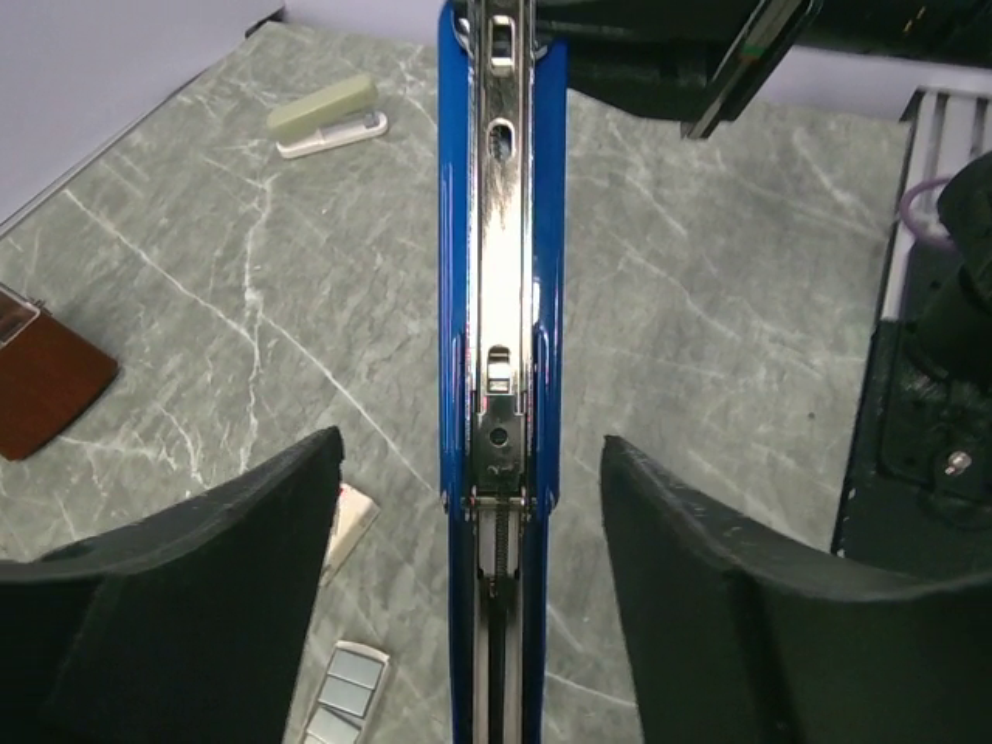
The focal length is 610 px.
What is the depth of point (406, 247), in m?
0.49
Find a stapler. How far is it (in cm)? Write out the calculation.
Location: (335, 117)
Endpoints: (276, 139), (375, 103)
Span in pixels = √((375 − 276)² + (139 − 103)²) = 105 px
Real span ≈ 9.7 cm
Depth = focal length × real span / span in pixels = 610 × 9.7 / 105 = 56.4 cm
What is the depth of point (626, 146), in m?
0.53
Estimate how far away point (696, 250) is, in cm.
45.6
